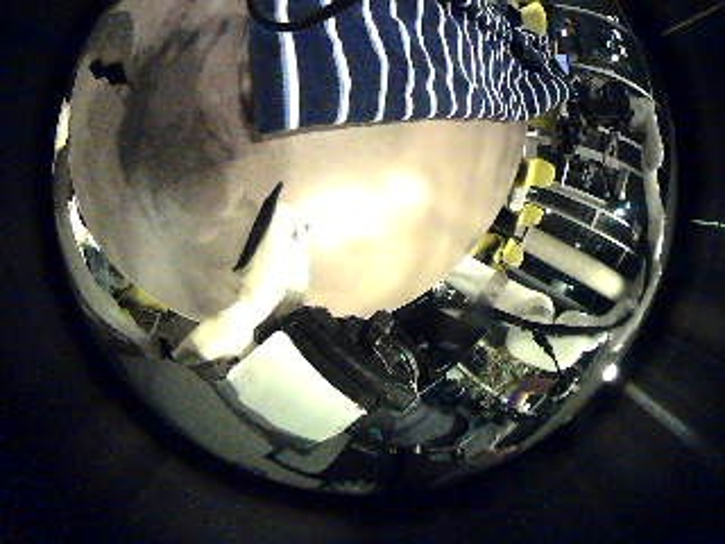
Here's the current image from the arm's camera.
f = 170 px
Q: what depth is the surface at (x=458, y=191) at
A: 0.209 metres.
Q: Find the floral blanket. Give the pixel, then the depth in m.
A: This photo doesn't show any floral blanket.
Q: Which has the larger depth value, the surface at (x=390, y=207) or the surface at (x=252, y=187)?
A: The surface at (x=390, y=207).
